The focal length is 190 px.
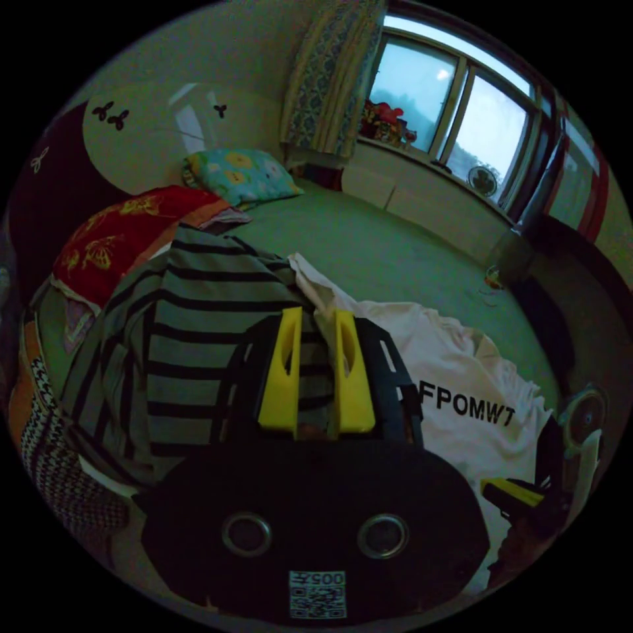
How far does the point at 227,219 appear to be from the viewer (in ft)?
2.377

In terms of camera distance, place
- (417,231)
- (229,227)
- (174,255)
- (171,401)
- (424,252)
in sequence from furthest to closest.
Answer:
(417,231) → (424,252) → (229,227) → (174,255) → (171,401)

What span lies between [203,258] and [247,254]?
0.083 m

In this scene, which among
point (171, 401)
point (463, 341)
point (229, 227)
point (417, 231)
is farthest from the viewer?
point (417, 231)

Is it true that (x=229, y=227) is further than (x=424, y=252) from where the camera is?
No

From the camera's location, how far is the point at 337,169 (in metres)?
1.626

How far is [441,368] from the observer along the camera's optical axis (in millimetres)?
483

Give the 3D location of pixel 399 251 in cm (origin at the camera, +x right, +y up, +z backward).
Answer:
(49.4, 43.0, -101.9)

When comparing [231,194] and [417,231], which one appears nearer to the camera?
[231,194]

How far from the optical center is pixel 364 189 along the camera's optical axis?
5.560 feet

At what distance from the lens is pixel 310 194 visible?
141.7 cm

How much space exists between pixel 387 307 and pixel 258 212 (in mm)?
912

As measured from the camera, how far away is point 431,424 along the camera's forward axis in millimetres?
381

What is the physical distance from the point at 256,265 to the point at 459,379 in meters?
0.646

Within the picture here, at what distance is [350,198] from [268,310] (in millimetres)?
1910

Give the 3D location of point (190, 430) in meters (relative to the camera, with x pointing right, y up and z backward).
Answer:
(-0.171, -0.144, -0.183)

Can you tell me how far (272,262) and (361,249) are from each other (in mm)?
663

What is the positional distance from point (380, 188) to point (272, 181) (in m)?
1.228

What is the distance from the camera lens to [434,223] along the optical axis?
64.96 inches

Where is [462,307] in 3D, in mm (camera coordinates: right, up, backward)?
(763, 77, -807)

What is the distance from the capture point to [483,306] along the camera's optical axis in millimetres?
917

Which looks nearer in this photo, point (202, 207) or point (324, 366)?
point (324, 366)

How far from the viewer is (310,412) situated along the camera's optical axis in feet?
0.877
